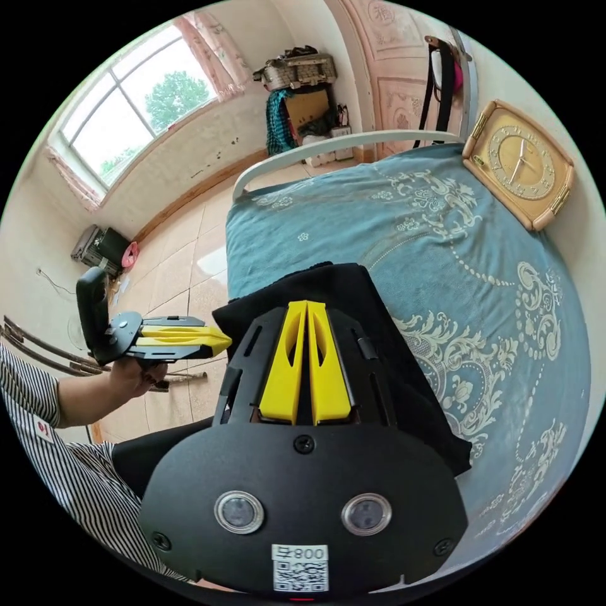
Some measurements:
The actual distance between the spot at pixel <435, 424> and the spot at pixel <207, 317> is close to 56.0 inches.
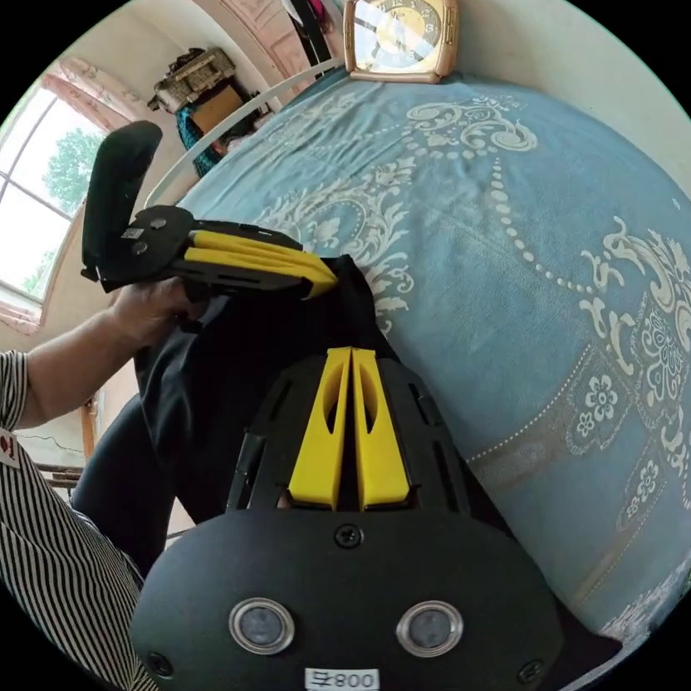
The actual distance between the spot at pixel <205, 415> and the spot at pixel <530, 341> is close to 14.3 inches.
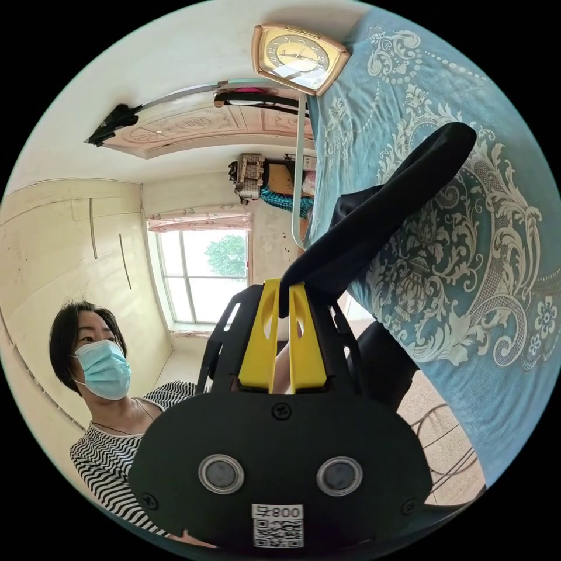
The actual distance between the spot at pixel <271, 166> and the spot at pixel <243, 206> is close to 40.7 inches.
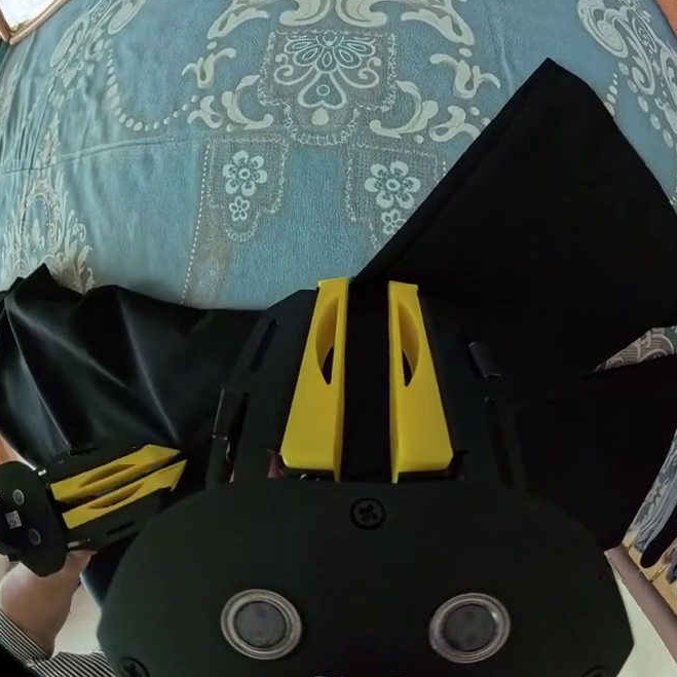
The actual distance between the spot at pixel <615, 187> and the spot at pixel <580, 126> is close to 2.6 inches.
